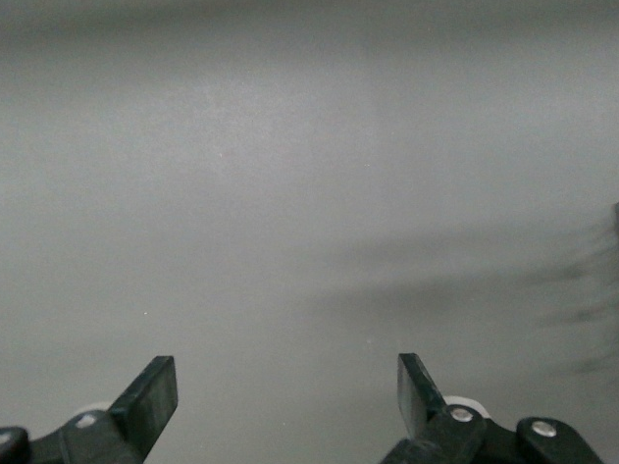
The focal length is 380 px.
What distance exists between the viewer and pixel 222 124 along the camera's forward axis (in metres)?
0.503

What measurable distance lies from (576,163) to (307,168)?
0.357m

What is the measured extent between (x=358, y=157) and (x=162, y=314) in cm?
35.6

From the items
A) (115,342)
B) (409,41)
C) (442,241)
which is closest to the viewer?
(409,41)

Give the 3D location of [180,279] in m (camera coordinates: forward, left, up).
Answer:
(0.539, 0.182, -0.067)

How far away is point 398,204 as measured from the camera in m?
0.514

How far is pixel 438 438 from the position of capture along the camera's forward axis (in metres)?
0.095

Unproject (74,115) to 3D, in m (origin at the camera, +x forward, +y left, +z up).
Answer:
(0.506, 0.314, 0.155)

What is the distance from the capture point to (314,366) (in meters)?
0.556

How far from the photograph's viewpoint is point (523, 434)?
3.74 inches

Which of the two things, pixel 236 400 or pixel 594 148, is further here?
pixel 236 400

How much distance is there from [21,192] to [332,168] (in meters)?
0.430

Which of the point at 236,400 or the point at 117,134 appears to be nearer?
the point at 117,134

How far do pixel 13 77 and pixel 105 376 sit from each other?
43.3 cm

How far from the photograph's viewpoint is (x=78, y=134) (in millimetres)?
509

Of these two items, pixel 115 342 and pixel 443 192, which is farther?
pixel 115 342

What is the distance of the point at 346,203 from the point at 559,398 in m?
0.433

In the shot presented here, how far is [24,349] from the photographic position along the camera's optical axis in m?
0.563

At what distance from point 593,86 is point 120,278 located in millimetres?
685

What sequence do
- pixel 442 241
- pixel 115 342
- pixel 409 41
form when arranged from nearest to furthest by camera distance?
pixel 409 41 < pixel 442 241 < pixel 115 342

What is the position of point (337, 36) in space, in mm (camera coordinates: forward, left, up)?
(482, -36, 248)

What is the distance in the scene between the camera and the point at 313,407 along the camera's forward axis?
0.567m

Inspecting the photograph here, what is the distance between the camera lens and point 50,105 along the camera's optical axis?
504 millimetres
